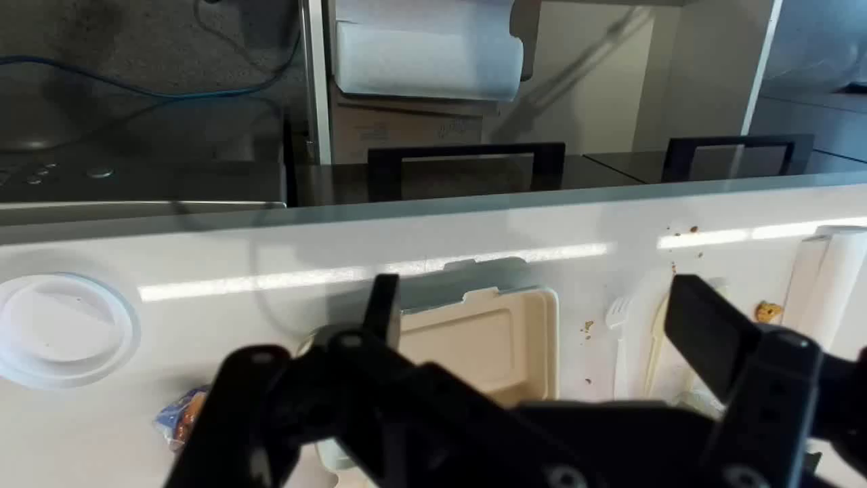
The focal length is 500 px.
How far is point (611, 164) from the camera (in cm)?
58.8
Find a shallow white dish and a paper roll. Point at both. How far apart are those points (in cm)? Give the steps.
Shallow white dish: at (61, 325), depth ≈ 35.6 cm
Paper roll: at (427, 61), depth ≈ 63.7 cm
Offset across the image ≈ 39.0 cm
Depth offset = 63.7 − 35.6 = 28.1 cm
Distance = √(offset across the image² + depth offset²) = √(39.0² + 28.1²) = 48.1 cm
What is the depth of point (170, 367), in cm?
39.7
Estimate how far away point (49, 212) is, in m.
0.375
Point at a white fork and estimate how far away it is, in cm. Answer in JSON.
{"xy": [618, 318], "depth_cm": 50.8}
